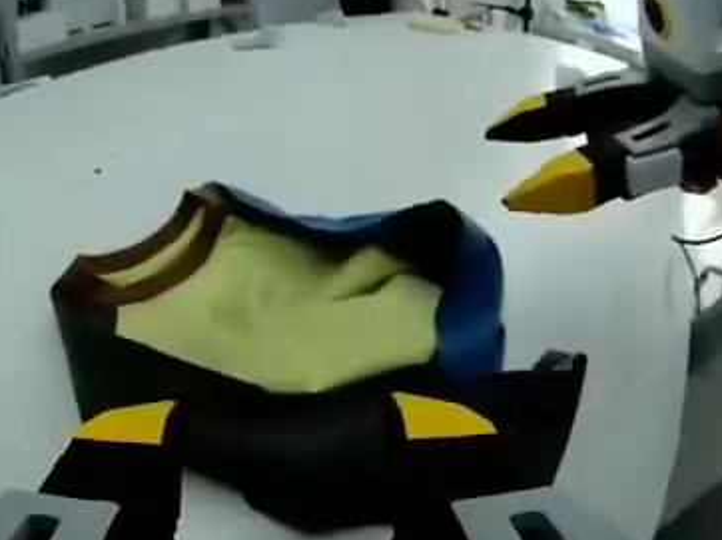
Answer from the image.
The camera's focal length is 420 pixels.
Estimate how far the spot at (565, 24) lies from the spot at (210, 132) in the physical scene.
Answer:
roughly 327.4 centimeters
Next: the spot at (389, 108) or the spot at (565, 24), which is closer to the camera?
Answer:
the spot at (389, 108)
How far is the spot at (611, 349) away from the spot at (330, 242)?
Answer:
roughly 23.3 centimeters
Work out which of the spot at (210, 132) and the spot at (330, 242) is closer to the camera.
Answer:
the spot at (330, 242)
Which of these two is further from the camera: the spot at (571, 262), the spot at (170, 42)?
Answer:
the spot at (170, 42)
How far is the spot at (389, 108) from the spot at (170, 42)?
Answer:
roughly 251.5 centimeters
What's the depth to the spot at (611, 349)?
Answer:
roughly 27.5 centimeters
